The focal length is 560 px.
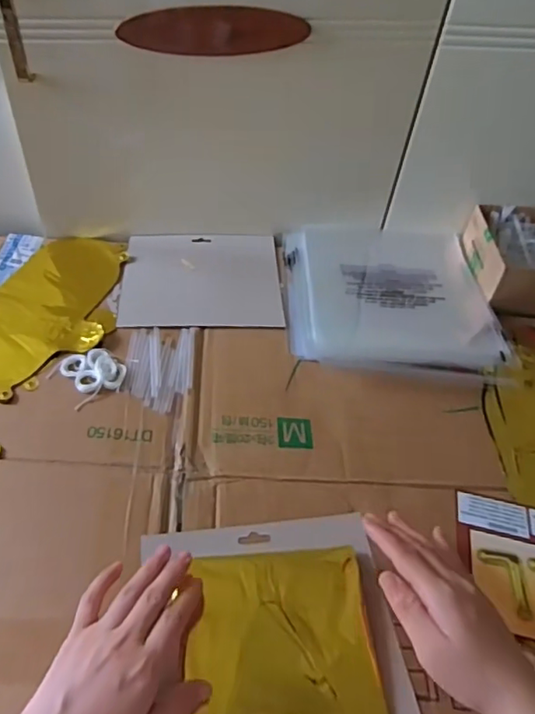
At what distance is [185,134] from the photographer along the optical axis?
0.670m

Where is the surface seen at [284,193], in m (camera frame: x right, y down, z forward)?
(0.020, -0.219, 0.728)

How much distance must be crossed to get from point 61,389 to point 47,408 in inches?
0.99

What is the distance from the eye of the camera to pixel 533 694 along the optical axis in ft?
1.319

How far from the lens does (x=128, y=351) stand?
614mm

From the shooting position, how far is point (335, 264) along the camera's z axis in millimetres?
717

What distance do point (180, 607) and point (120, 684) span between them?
0.062m

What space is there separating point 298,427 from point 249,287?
196 mm

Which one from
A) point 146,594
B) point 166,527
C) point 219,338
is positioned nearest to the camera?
point 146,594

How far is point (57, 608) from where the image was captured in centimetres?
46.4

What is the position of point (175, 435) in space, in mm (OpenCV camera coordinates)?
(-94, 75, 564)

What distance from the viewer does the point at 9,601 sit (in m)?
0.461

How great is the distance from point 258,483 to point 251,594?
0.325 ft

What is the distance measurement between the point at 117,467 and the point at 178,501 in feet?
0.220

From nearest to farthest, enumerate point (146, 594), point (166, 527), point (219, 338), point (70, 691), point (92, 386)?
point (70, 691), point (146, 594), point (166, 527), point (92, 386), point (219, 338)

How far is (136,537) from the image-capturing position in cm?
50.2

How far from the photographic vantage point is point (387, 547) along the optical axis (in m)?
0.455

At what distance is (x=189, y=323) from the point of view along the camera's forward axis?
649mm

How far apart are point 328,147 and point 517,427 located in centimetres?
38.0

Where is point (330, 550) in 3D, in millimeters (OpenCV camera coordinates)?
(49, 159, 512)

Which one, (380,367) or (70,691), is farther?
(380,367)

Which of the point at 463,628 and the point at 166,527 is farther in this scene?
the point at 166,527
